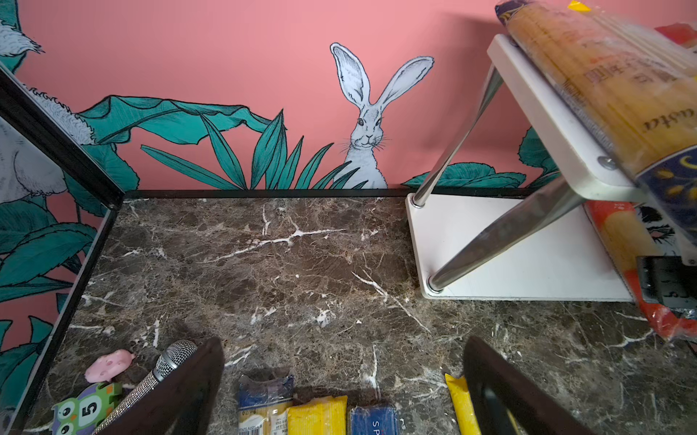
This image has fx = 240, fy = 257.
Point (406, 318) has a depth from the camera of 443 mm.
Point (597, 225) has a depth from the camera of 501 mm.
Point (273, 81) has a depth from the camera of 387 mm.
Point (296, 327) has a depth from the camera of 416 mm.
